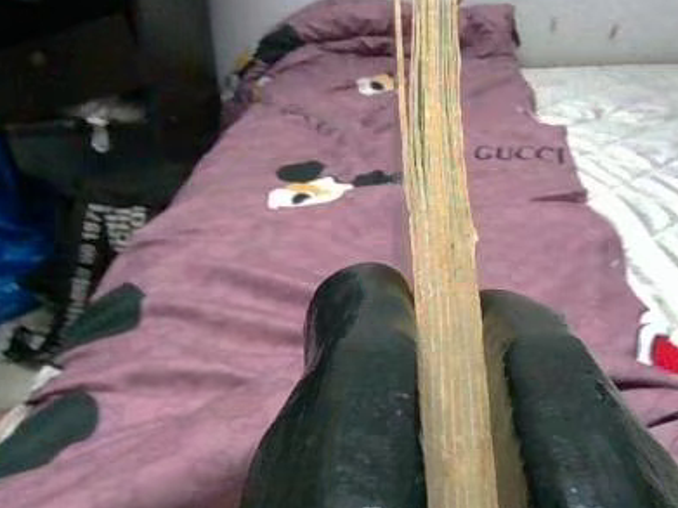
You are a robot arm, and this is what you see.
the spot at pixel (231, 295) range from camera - 51.1cm
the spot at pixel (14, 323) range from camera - 133.1cm
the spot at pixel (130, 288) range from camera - 54.7cm
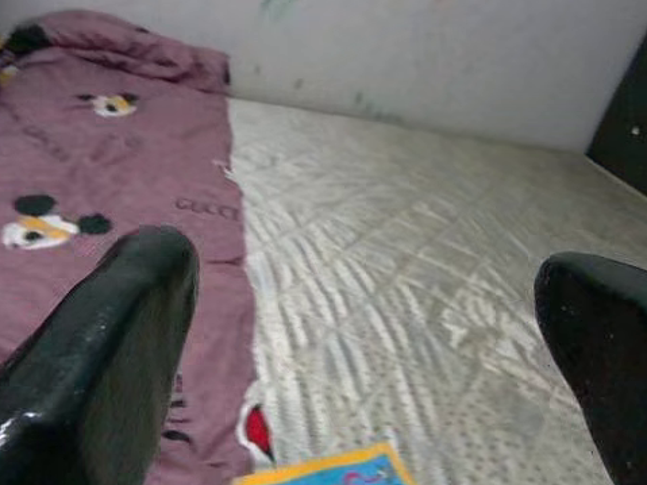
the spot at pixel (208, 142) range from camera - 110.5cm
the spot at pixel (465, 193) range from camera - 130.0cm
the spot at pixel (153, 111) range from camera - 116.4cm
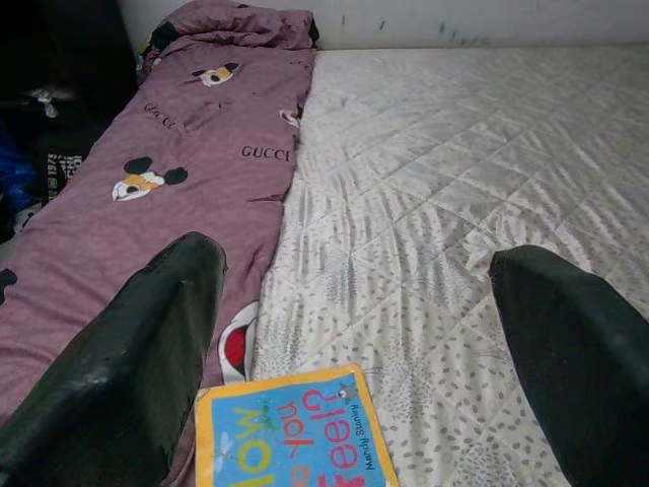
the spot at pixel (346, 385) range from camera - 47.3cm
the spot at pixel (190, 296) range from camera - 7.7cm
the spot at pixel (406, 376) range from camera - 48.6cm
